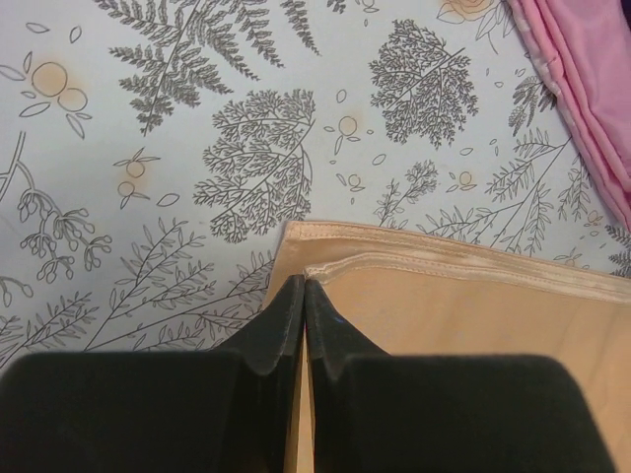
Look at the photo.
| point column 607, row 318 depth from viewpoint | 246 mm. |
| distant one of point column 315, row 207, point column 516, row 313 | Point column 516, row 313. |
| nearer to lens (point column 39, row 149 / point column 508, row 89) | Point column 39, row 149. |
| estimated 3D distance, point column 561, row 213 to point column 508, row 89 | 82 mm. |
